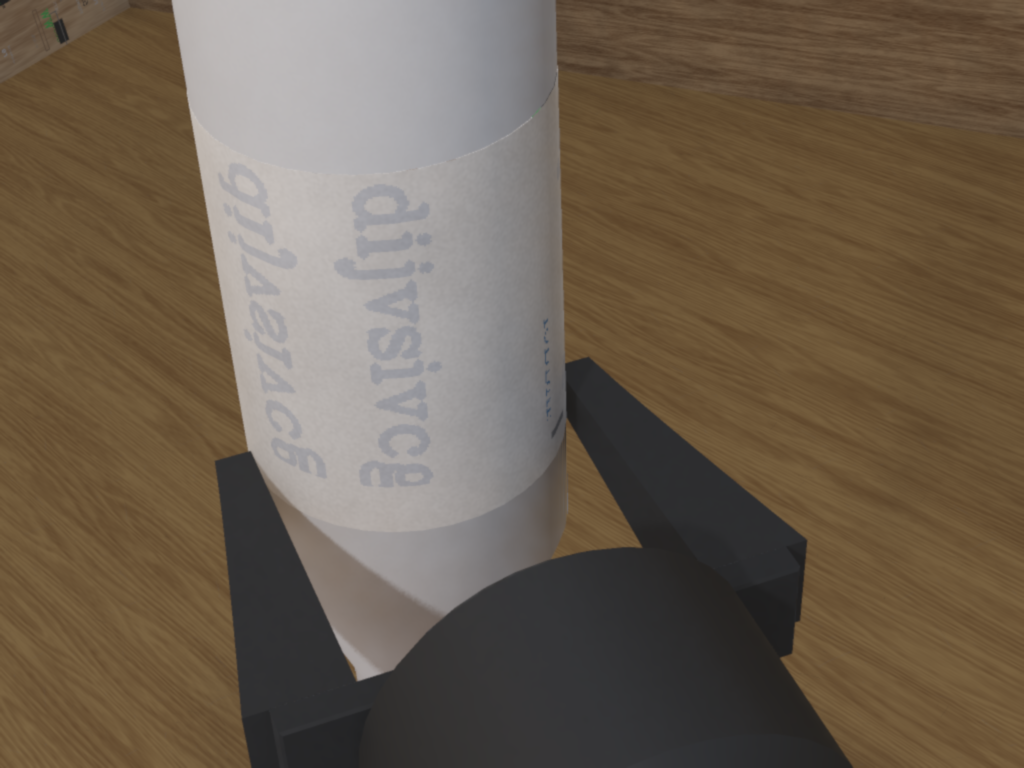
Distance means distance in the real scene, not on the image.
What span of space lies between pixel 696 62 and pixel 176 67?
99.1 centimetres

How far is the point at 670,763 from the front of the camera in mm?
250

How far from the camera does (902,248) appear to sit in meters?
2.343

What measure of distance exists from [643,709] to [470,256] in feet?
0.265

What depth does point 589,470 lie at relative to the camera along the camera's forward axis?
6.851 ft

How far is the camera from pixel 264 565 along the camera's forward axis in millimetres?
317

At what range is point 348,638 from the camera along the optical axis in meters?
0.361

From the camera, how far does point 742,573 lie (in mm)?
306

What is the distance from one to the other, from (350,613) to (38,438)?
6.866ft

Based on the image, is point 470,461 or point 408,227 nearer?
point 408,227

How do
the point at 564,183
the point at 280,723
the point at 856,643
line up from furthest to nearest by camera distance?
the point at 564,183
the point at 856,643
the point at 280,723

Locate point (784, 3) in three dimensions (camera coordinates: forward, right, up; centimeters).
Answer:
(262.7, 38.1, 53.2)

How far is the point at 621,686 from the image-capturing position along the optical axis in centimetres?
25.9

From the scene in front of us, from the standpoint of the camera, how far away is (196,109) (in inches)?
11.58

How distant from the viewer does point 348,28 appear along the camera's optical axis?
0.875 ft

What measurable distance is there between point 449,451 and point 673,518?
40mm

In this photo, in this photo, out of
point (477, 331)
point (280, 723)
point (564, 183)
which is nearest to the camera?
point (280, 723)

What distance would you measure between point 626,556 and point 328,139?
0.076m

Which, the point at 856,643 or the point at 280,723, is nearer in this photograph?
the point at 280,723

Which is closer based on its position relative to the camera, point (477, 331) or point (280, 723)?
point (280, 723)

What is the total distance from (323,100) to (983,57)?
7.645ft

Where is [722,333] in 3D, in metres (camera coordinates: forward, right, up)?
(2.263, 0.253, 0.061)

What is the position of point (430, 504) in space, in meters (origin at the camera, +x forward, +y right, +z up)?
(0.327, -0.014, -0.021)
